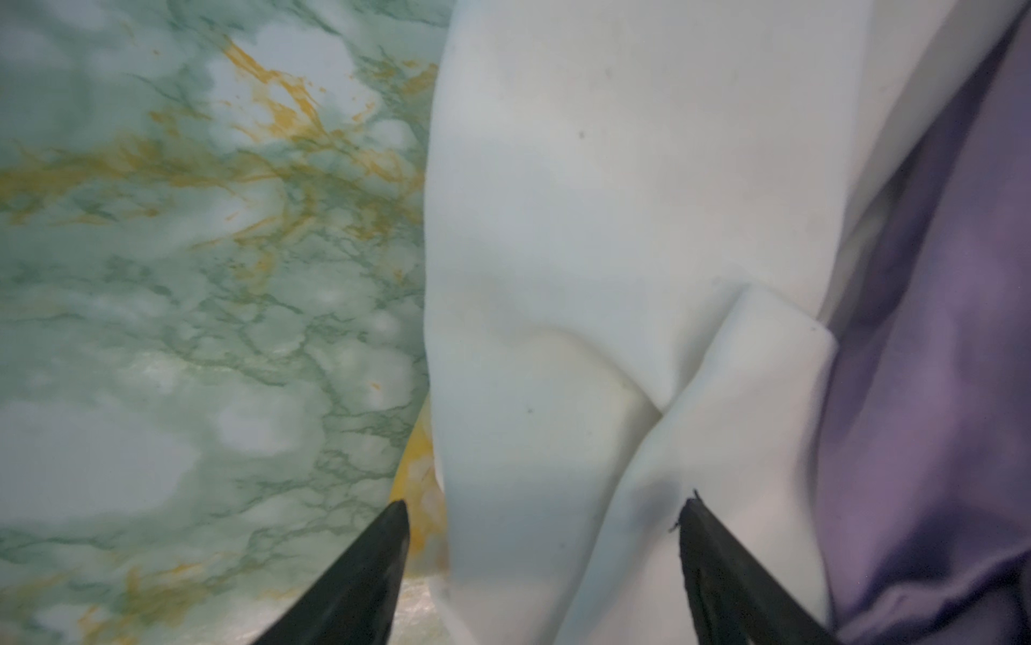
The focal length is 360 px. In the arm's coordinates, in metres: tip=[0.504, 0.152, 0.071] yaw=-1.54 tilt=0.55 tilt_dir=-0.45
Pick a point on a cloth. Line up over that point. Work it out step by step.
Cloth: at (925, 428)
Spot straight below the gripper: (504, 449)
Offset right in the picture ≈ 0.099 m
Offset up in the picture ≈ 0.021 m
Picture right, in the arm's axes = (cos(yaw), sin(yaw)) = (cos(-1.54), sin(-1.54)) = (0.031, -1.000)
Picture up, in the arm's axes = (-sin(yaw), cos(yaw)) = (1.000, 0.031)
Move = offset right × picture right + offset up × picture up = 0.099 × (0.031, -1.000) + 0.021 × (1.000, 0.031) = (0.024, -0.098) m
Goal = tip + move = (0.504, 0.152) + (0.024, -0.098) = (0.528, 0.054) m
Distance to move = √(0.024² + (-0.098)²) = 0.101 m
Lined up to begin with (within 0.02 m)? 0.101 ≥ 0.02, so no
